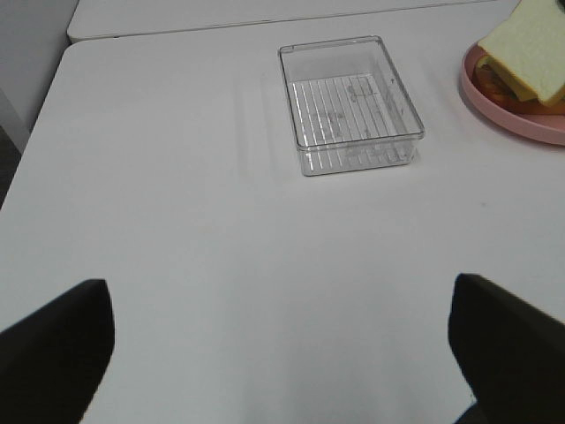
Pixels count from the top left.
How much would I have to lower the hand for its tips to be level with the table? To bring its tips level with the table, the hand must descend 24.4 centimetres.
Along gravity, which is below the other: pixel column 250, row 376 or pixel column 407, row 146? Of pixel column 250, row 376 and pixel column 407, row 146, pixel column 250, row 376 is lower.
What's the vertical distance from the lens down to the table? The lens's height over the table is 35.7 centimetres.
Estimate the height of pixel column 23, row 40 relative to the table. Pixel column 23, row 40 is 6.1 centimetres above the table.
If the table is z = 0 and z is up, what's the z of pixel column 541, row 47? Measured up from the table, pixel column 541, row 47 is at 7.0 centimetres.
